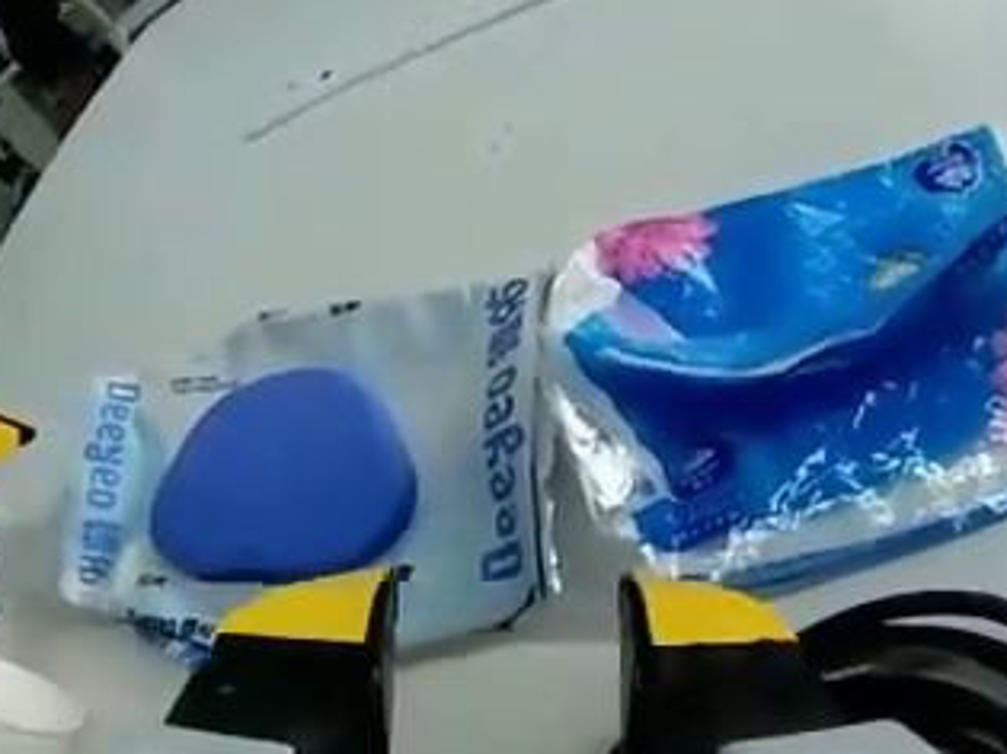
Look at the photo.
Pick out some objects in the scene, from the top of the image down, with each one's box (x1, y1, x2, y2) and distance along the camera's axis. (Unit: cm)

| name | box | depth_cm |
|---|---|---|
| blue tissue pack | [58, 272, 556, 665] | 19.8 |
| blue sponge | [150, 367, 416, 585] | 20.2 |

